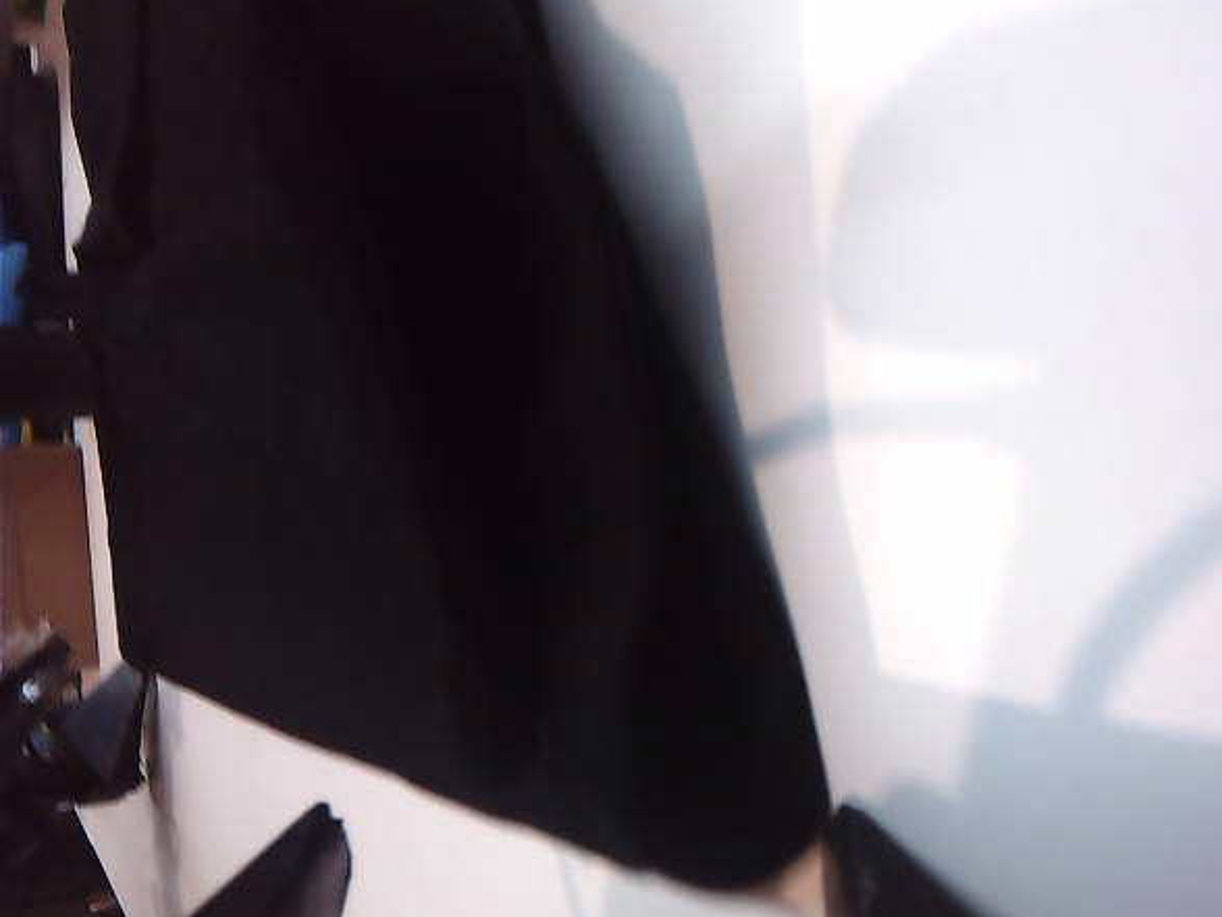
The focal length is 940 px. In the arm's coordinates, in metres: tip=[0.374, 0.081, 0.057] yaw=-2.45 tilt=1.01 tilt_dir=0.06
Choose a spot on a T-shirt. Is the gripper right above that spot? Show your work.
T-shirt: at (705, 797)
Where the gripper would land: (798, 782)
Gap right in the picture ≈ -0.013 m
Gap up in the picture ≈ -0.005 m
Picture right, in the arm's axes = (cos(yaw), sin(yaw)) = (cos(-2.45), sin(-2.45)) = (-0.770, -0.638)
Picture up, in the arm's axes = (-sin(yaw), cos(yaw)) = (0.638, -0.770)
Move = gap right × picture right + gap up × picture up = -0.013 × (-0.770, -0.638) + (-0.005) × (0.638, -0.770) = (0.007, 0.012) m
Target = tip + move = (0.374, 0.081) + (0.007, 0.012) = (0.381, 0.093) m
Distance to move = √(0.007² + 0.012²) = 0.014 m
Lined up (within 0.02 m)? 0.014 < 0.02, so yes
